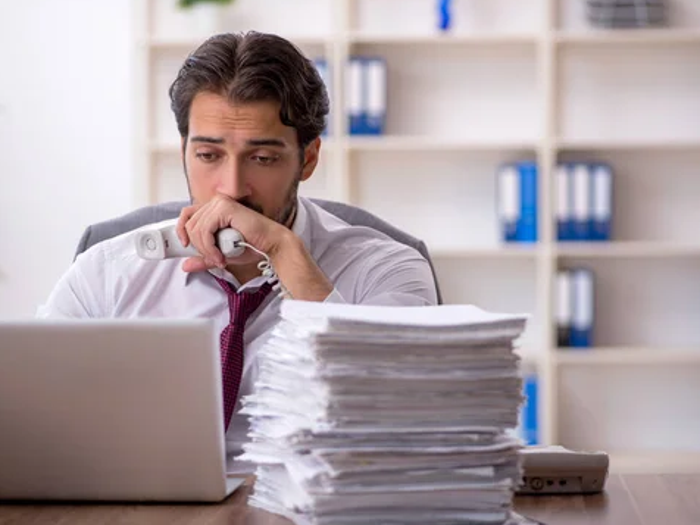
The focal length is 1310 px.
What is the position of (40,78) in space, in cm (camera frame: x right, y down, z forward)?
(-118, -70, 497)

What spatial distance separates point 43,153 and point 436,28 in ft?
5.16

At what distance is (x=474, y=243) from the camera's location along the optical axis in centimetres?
471

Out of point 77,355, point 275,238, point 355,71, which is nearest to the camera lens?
point 77,355

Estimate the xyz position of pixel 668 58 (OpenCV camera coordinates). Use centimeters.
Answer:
(113, -73, 466)

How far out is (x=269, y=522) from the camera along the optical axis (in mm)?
1398

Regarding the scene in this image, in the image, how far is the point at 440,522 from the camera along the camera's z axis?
4.43ft

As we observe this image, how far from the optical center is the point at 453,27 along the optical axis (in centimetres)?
468

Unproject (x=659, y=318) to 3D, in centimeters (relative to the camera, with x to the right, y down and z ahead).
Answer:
(111, 20, 470)

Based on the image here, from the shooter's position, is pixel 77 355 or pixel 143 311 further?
pixel 143 311

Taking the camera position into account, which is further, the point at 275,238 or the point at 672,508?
the point at 275,238

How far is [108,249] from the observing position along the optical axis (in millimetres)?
2329

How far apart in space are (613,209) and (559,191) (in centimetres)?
31

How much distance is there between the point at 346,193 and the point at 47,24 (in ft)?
4.50

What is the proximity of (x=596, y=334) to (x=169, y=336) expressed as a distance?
3462 mm

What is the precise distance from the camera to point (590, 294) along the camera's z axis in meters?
4.52

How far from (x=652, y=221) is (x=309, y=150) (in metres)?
2.58

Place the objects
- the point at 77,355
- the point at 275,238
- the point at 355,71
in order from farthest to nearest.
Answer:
the point at 355,71 → the point at 275,238 → the point at 77,355

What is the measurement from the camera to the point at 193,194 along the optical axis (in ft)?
7.38

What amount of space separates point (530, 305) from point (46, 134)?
1.93 metres

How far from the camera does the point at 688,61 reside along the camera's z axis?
184 inches

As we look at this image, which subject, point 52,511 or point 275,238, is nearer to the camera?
point 52,511

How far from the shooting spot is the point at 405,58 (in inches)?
184
